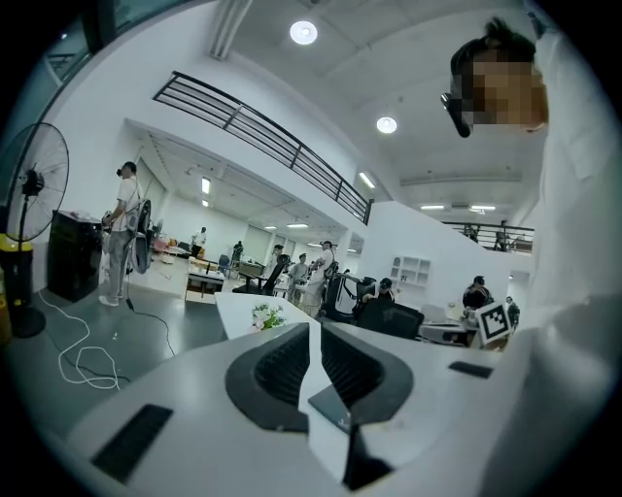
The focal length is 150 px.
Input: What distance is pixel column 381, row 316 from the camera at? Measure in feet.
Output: 3.4
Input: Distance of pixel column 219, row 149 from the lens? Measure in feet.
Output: 6.0
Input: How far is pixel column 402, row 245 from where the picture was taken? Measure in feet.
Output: 11.4
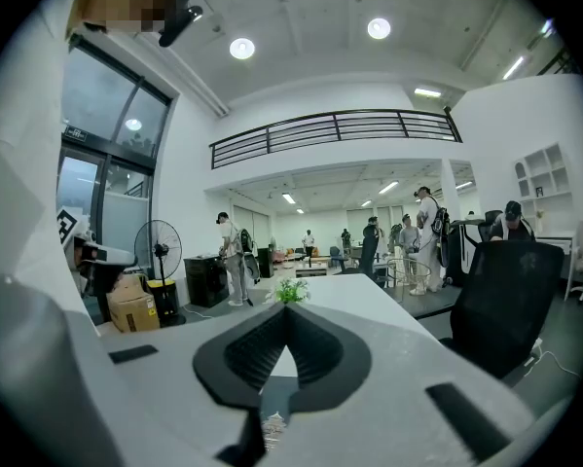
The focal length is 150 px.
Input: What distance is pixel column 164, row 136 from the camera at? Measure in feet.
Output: 6.8
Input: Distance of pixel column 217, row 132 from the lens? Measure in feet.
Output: 11.0
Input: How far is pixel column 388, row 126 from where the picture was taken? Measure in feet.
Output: 7.8
